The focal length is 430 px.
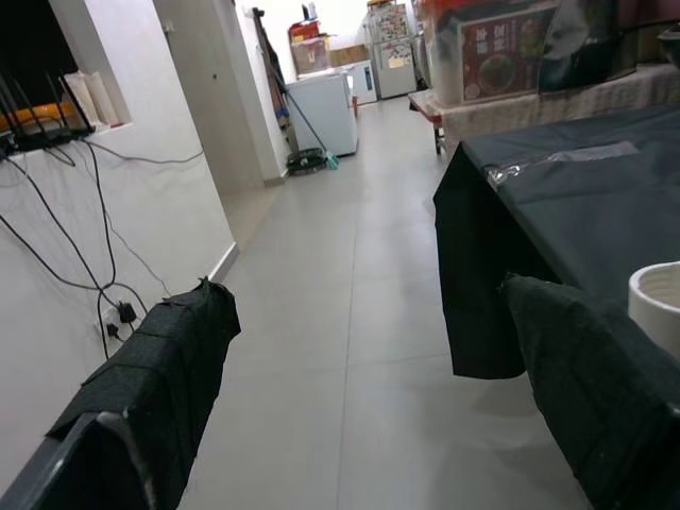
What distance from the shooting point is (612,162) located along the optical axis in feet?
1.74

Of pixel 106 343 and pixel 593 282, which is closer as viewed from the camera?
pixel 593 282

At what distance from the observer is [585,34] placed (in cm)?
100.0

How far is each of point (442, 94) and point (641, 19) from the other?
493 mm

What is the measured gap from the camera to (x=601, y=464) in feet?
0.23

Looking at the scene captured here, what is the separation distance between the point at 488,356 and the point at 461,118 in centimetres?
57.6

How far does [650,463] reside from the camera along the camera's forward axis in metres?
0.06

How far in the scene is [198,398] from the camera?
84 millimetres

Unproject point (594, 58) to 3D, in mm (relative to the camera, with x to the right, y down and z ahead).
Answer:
(592, -463, 1021)

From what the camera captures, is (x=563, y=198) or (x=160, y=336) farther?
(x=563, y=198)

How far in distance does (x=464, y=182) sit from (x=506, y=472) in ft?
1.98

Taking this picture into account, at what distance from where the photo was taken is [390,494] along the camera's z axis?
0.90 m

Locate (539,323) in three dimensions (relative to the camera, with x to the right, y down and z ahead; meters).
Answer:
(0.040, 0.014, 0.088)

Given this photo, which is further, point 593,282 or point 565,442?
point 593,282

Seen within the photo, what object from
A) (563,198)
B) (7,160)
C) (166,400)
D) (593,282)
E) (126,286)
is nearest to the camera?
(166,400)

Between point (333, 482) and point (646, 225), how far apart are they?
0.84m

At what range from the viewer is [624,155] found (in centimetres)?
54.0

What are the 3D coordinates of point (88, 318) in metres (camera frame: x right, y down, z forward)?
(-0.715, 0.179, 1.205)

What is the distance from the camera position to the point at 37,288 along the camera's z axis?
3.483 feet

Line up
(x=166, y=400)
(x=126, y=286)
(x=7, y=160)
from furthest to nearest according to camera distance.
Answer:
(x=126, y=286) → (x=7, y=160) → (x=166, y=400)

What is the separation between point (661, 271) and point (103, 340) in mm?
1350

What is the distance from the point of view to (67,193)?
47.58 inches

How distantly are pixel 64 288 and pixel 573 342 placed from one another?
4.343ft
